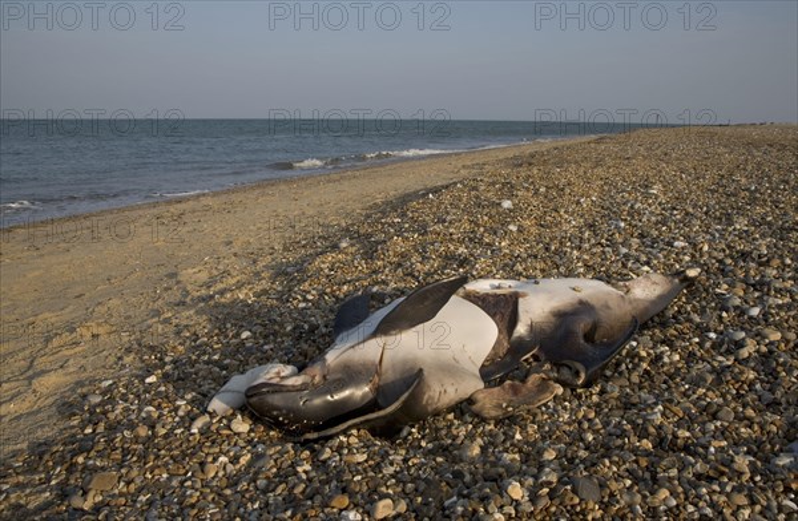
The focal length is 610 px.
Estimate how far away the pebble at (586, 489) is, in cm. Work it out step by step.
Opposite edges: (572, 489), (600, 489)
Physical span ≈ 14.5 cm
Span in the image = 600 - 572 = 28 px
Depth = focal length · physical span / span in the image = 610 · 14.5 / 28 = 315.9 cm
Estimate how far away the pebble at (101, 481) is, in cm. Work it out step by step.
Opposite edges: (85, 481), (118, 481)
Physical span ≈ 19.1 cm
Span in the image = 118 - 85 = 33 px
Depth = focal length · physical span / span in the image = 610 · 19.1 / 33 = 353.1 cm
